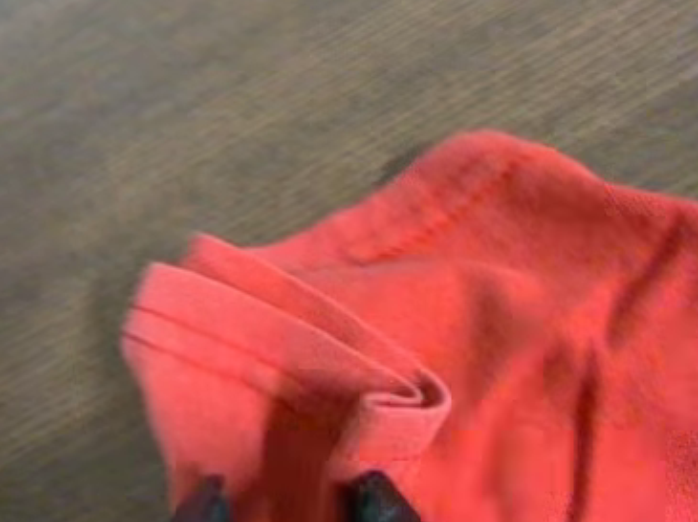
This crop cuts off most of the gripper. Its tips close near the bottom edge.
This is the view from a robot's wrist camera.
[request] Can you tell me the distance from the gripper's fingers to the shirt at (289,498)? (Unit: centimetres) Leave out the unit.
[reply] 1.1
